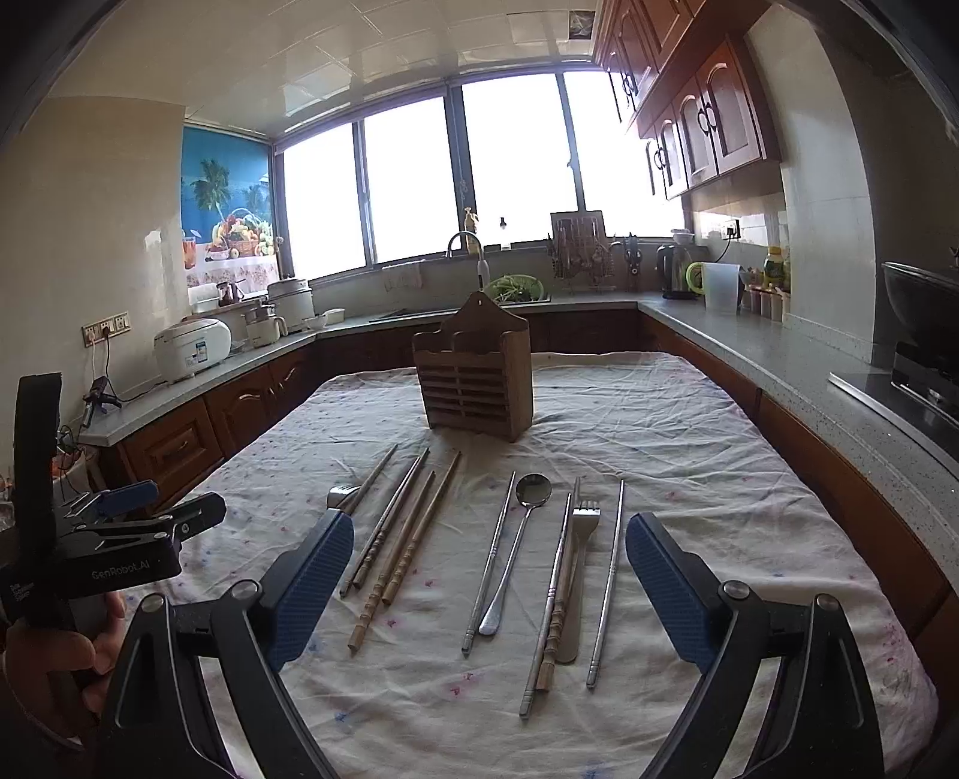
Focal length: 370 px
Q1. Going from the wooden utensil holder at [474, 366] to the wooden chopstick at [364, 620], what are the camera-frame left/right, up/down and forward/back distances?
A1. 7.2 cm left, then 20.7 cm down, then 23.8 cm back.

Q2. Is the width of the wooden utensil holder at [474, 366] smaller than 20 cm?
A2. Yep.

